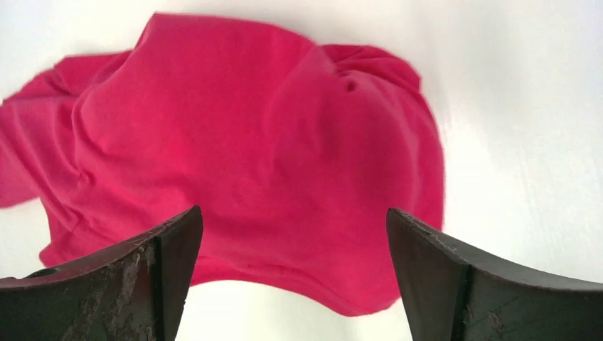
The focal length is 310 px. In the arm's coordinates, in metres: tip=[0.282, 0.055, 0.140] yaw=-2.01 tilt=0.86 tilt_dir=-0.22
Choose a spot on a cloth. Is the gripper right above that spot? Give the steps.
Cloth: pixel (247, 122)
Going straight down, the gripper lands at: (329, 191)
Gap right in the image ≈ -0.072 m
Gap up in the image ≈ 0.060 m
Image right, in the arm's axes = (cos(yaw), sin(yaw)) = (cos(-2.01), sin(-2.01)) = (-0.425, -0.905)
Image up, in the arm's axes = (-sin(yaw), cos(yaw)) = (0.905, -0.425)
Move = gap right × image right + gap up × image up = -0.072 × (-0.425, -0.905) + 0.060 × (0.905, -0.425) = (0.085, 0.040) m
Goal = tip + move = (0.282, 0.055) + (0.085, 0.040) = (0.367, 0.095) m
Distance to move = √(0.085² + 0.040²) = 0.094 m
Lined up (within 0.02 m)? 0.094 ≥ 0.02, so no
